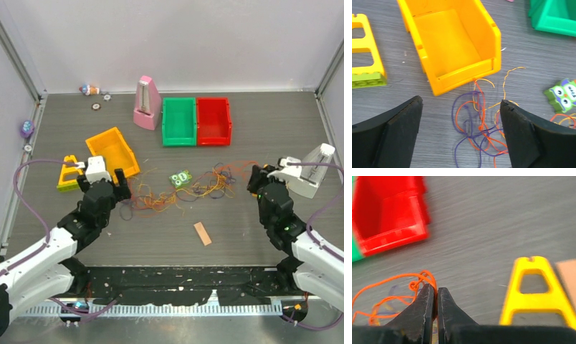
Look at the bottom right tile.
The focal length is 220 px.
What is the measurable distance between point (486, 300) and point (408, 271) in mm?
138

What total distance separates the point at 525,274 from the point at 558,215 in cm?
11.0

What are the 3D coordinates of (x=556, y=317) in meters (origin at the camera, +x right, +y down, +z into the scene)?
(0.104, 0.066, 0.258)

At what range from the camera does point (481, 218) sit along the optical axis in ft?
1.205

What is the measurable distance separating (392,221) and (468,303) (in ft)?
0.779

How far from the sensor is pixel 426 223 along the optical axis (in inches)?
14.91

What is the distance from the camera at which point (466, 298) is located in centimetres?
29.8

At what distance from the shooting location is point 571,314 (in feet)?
0.793

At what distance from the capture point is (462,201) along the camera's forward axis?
1.319 ft

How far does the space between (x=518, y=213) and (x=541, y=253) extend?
8.2 cm

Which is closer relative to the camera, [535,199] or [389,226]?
[535,199]

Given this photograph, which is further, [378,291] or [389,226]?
[389,226]

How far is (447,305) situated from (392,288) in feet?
0.847

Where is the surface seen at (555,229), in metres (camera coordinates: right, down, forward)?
(0.128, -0.043, 0.322)

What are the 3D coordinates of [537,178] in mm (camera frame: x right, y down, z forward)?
(123, -138, 384)

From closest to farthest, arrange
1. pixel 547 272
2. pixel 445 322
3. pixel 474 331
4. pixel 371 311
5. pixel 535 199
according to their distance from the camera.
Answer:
pixel 474 331 → pixel 445 322 → pixel 547 272 → pixel 371 311 → pixel 535 199

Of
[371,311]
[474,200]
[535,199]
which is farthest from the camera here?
[474,200]

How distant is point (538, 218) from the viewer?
0.339 metres

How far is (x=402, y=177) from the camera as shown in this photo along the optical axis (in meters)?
0.429

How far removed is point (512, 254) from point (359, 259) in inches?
9.90

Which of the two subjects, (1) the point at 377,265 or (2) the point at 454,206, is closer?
(1) the point at 377,265

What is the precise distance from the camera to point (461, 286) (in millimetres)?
309

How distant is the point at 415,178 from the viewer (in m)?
0.358
